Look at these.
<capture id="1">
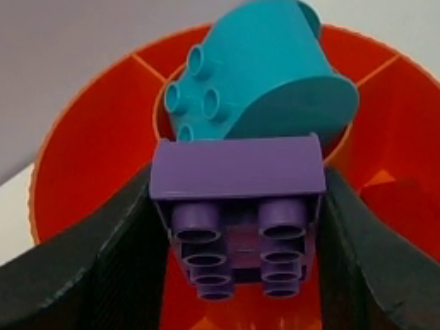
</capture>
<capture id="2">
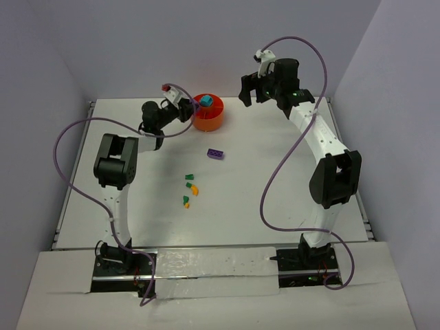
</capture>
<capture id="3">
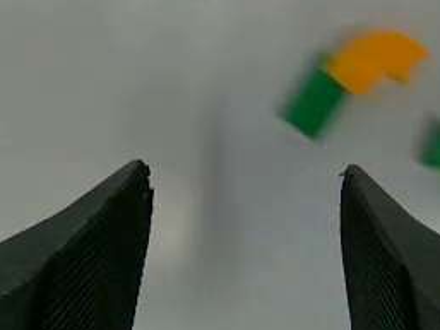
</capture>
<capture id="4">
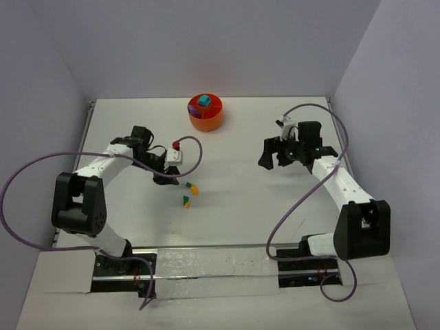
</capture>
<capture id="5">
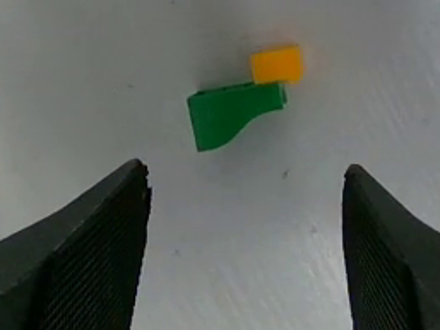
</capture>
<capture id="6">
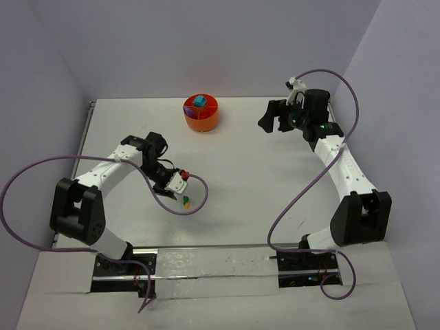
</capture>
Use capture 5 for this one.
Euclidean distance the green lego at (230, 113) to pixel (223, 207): 0.041 metres
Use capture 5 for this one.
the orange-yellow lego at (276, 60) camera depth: 0.220 metres
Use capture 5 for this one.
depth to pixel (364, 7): 0.224 metres
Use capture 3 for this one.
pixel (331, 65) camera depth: 0.272 metres
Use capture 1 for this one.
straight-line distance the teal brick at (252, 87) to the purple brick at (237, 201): 0.060 metres
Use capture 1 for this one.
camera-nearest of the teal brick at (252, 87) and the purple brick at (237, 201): the purple brick
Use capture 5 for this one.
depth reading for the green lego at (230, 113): 0.226 metres
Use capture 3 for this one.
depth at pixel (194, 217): 0.283 metres
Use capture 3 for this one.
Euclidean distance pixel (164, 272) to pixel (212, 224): 0.028 metres
